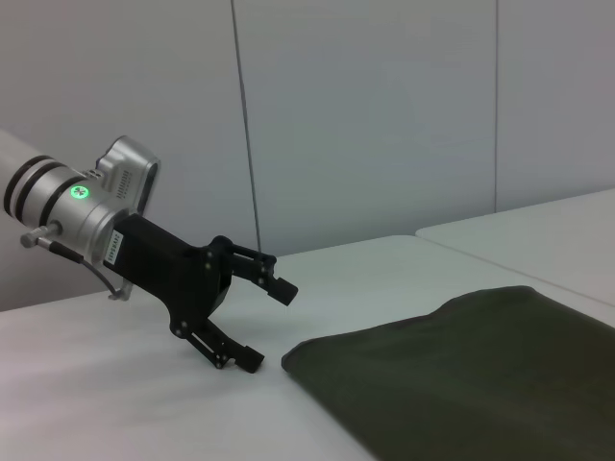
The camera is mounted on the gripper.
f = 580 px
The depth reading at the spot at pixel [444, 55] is 86.0 centimeters.
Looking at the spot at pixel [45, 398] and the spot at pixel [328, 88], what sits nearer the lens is the spot at pixel [45, 398].
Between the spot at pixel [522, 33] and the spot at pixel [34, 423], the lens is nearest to the spot at pixel [34, 423].
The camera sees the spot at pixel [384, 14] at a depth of 81.9 centimeters.
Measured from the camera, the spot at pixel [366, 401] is 40.2 centimeters away.
